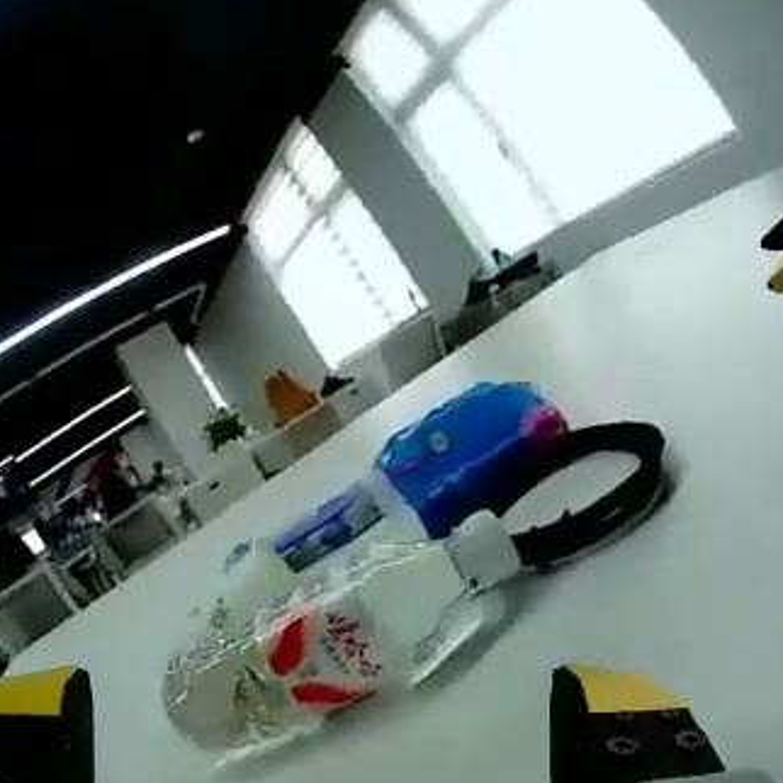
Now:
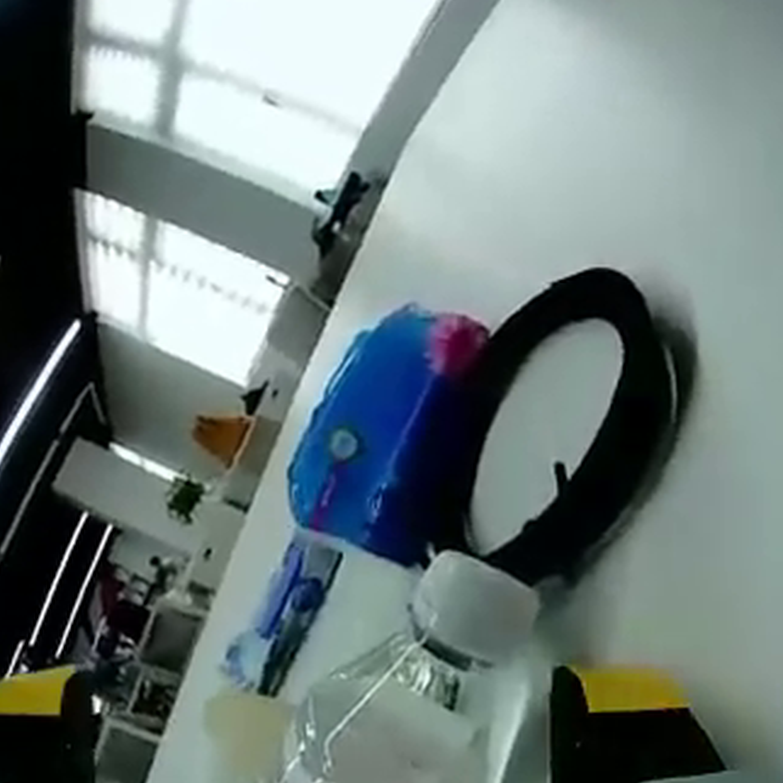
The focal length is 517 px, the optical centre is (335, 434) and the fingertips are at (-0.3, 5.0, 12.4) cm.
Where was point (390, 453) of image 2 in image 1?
[464, 464]
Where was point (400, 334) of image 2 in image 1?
[512, 397]
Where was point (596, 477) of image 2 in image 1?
[583, 521]
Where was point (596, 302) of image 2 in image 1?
[640, 443]
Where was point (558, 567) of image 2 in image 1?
[537, 562]
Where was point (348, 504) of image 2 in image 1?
[418, 481]
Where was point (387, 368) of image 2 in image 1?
[493, 413]
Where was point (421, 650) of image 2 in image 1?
[450, 552]
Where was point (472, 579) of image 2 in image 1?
[494, 529]
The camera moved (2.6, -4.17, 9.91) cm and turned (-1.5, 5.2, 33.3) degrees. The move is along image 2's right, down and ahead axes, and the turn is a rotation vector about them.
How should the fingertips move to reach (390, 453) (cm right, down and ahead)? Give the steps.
Match in image 1: (464, 464)
Lens distortion: small
With the camera's turn undone = (464, 464) rotated by (1.5, -5.2, -33.3) degrees = (409, 389)
Parallax in y = 389 - 453 = -64 px
Pixels from centre = 389 - 434 = -45 px
Depth = (focal length × move down - pixels from centre × move ahead) / parallax = (517 × (-4.17) - (-45) × 9.91) / (-64) = (-2155.89 - (-445.95)) / (-64) = -1709.94 / (-64) = 26.7 cm
Right of the camera = (x - centre x) × depth / focal length = (390 - 335) × 26.7 / 517 = 2.8 cm
Down from the camera = (y - centre y) × depth / focal length = (453 - 434) × 26.7 / 517 = 1.0 cm
Offset = (right, down, depth) - fingertips = (2.8, 1.0, 26.7) - (-0.3, 5.0, 12.4) = (3.1, -4.0, 14.3) cm
Is that point where the fingertips would close? no
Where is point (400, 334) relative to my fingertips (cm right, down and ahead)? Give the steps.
Match in image 1: (512, 397)
Lens distortion: too large to triangulate
Estimated depth ≈ 27.9 cm
Right of the camera = (x - centre x) × depth / focal length = (400 - 335) × 27.9 / 517 = 3.5 cm
Down from the camera = (y - centre y) × depth / focal length = (334 - 434) × 27.9 / 517 = -5.4 cm
Offset = (right, down, depth) - fingertips = (3.5, -5.4, 27.9) - (-0.3, 5.0, 12.4) = (3.8, -10.4, 15.5) cm
Is that point where the fingertips would close? no
